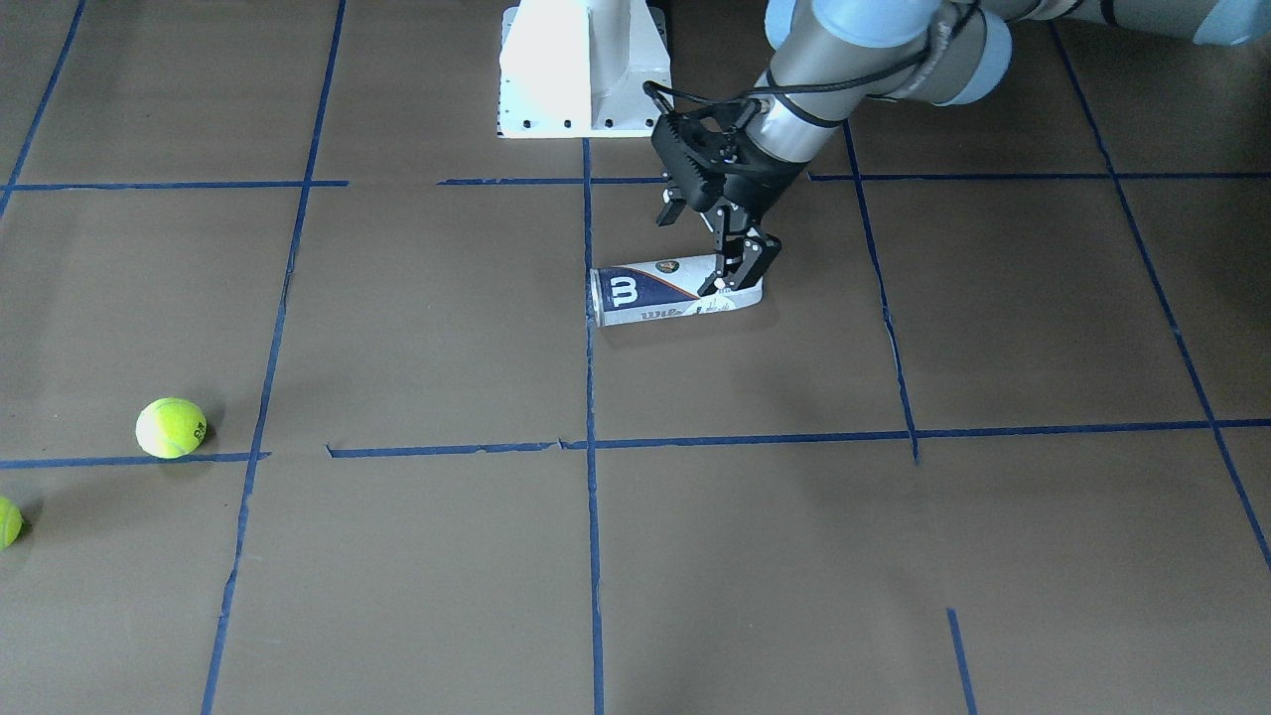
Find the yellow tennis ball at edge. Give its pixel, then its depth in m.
(11, 518), 0.740 m
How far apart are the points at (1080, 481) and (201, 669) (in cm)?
102.6
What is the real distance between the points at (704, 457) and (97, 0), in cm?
119.1
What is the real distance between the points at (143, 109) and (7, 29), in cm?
29.3
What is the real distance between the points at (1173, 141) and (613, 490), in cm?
103.5
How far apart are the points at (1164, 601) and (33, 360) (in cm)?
137.7
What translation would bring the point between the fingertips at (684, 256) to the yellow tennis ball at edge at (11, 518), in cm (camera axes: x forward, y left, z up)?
3.3, 72.4, -27.8
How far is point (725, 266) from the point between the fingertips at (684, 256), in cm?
7.4
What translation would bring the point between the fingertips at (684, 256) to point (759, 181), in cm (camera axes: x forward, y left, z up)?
-13.1, -5.4, 4.3
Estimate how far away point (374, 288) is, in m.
0.908
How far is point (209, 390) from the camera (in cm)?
84.3
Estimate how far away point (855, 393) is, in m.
0.880
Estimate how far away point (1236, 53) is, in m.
1.181
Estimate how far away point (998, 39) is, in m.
0.537
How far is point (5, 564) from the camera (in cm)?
75.1
